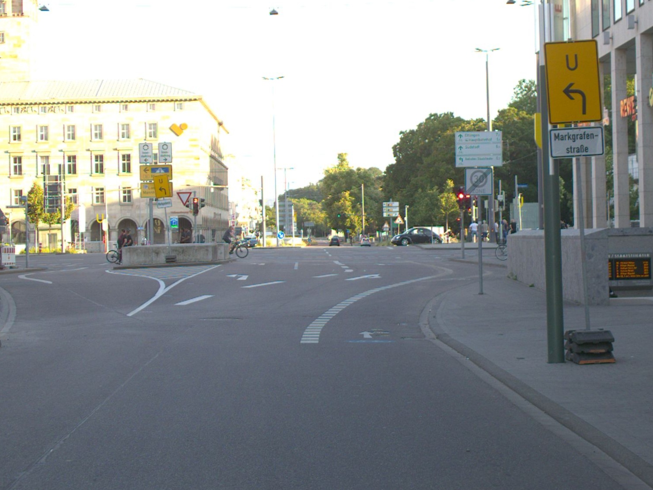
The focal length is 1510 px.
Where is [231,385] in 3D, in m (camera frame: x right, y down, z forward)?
(-0.93, 1.38, 14.91)

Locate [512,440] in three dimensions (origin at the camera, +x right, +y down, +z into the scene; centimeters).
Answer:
(133, 140, 1084)

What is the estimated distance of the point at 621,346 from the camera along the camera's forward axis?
1858 centimetres

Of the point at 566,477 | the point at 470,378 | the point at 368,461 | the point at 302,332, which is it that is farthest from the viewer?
the point at 302,332

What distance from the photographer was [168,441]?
10855 mm

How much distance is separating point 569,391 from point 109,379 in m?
4.77

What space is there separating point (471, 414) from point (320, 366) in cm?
481

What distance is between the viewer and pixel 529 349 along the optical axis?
1868 cm

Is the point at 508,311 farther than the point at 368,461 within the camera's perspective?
Yes

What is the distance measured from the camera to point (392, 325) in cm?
2504

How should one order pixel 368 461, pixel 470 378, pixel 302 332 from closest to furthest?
pixel 368 461
pixel 470 378
pixel 302 332

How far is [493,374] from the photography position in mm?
16175

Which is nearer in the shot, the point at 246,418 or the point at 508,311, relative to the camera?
the point at 246,418

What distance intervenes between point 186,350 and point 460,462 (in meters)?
10.1

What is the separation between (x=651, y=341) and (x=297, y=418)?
8209 millimetres

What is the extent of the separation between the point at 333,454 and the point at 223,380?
547 centimetres

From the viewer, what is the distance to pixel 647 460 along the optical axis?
32.0 ft

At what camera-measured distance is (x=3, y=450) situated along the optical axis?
1041cm

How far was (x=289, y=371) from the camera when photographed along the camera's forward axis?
54.2 feet

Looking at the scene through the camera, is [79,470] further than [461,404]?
No

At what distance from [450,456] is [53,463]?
2629 millimetres

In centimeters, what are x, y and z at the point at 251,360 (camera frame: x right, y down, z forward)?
(-89, 137, 1797)

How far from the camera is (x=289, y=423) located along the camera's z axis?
11.8 m
